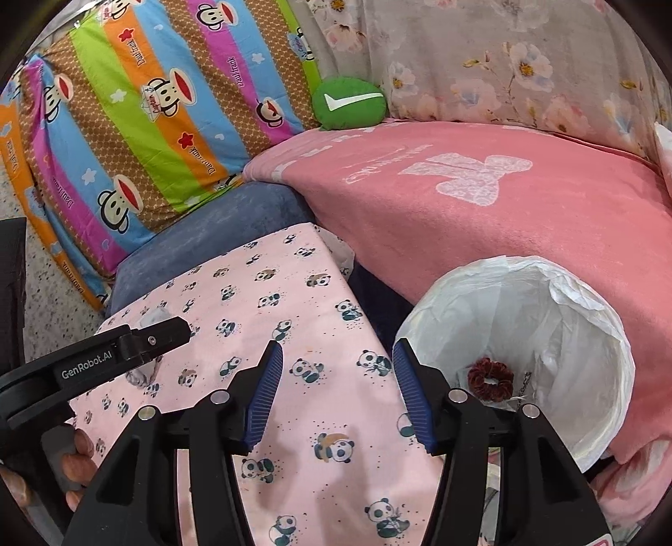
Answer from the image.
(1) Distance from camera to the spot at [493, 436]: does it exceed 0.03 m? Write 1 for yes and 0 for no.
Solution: 1
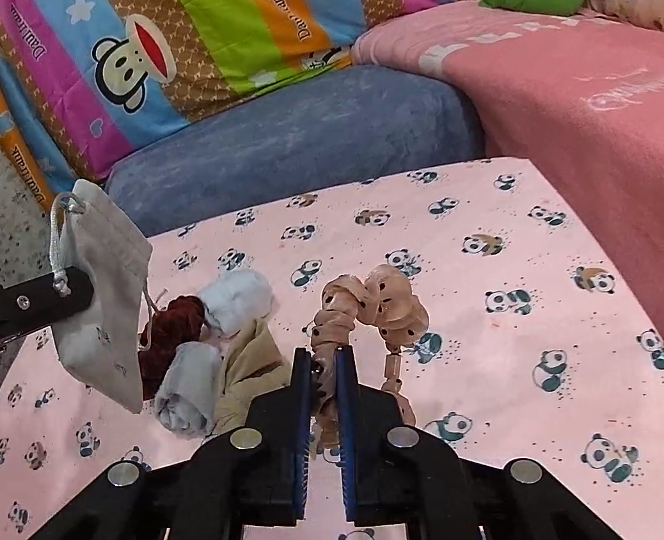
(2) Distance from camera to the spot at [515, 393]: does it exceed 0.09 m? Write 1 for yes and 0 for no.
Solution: 1
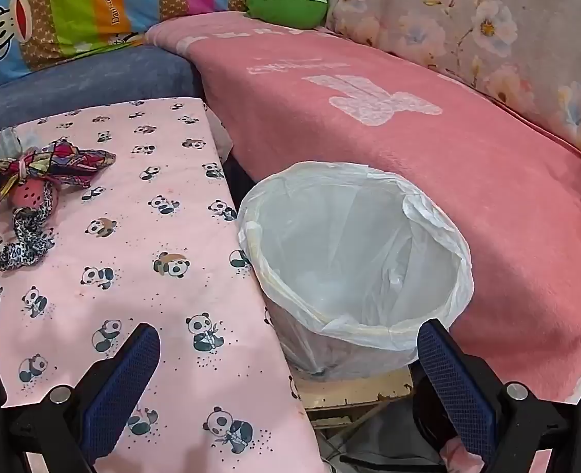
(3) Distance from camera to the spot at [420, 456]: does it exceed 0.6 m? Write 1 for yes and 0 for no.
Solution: 1
